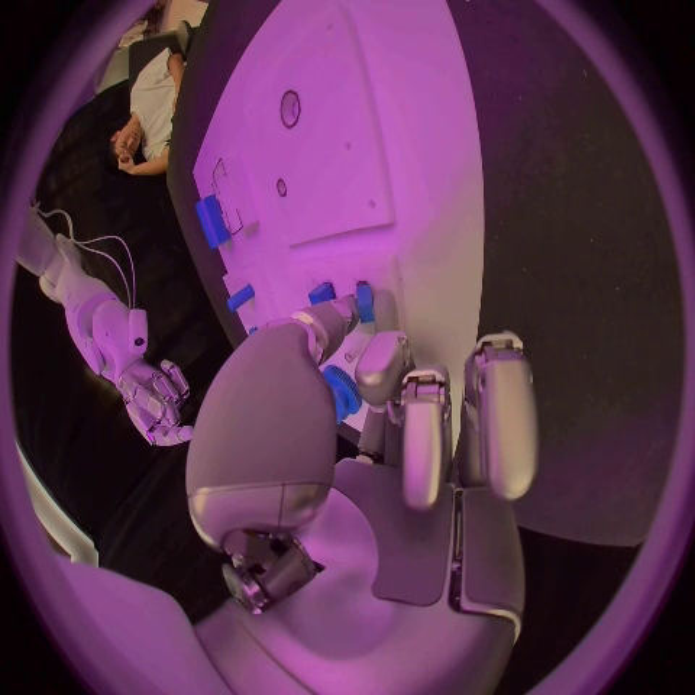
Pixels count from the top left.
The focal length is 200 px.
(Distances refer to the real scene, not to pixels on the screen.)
The spot at (319, 142) is how far from the spot at (220, 258)?
Answer: ~322 millimeters
Between the board near (420, 145) and the spot at (268, 288), which is nearer the lens?
Answer: the board near (420, 145)
